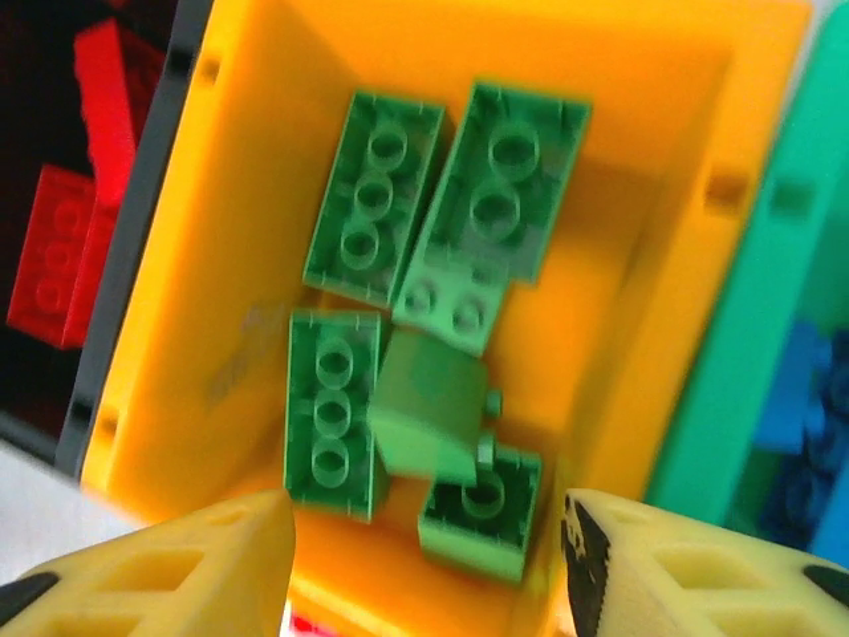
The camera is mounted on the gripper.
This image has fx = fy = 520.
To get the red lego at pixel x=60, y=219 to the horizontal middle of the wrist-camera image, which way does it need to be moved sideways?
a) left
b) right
b

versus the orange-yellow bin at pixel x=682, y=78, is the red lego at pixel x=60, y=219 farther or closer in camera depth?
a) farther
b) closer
a

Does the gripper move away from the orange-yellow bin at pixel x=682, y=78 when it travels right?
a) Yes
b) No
b

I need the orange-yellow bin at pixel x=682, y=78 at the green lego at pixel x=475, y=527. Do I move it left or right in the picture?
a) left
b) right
a

